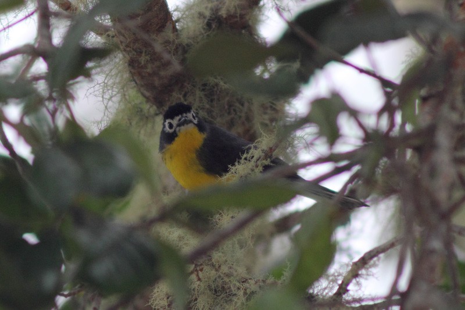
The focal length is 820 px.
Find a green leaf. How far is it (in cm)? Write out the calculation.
Location: (239, 195)
Endpoints: (175, 202), (296, 191)
Size in pixels = √((296 - 175)² + (202 - 191)²) = 121 px
True size ≈ 6.1 cm
Depth = focal length · true size / size in pixels = 820 · 6.1 / 121 = 41.3 cm
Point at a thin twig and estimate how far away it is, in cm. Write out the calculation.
Location: (333, 53)
Endpoints: (278, 12), (395, 88)
Size in pixels = √((395 - 278)² + (88 - 12)²) = 140 px
True size ≈ 7.7 cm
Depth = focal length · true size / size in pixels = 820 · 7.7 / 140 = 45.1 cm
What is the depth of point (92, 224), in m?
0.416
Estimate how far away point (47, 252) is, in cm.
41.8
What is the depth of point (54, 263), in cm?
41.7
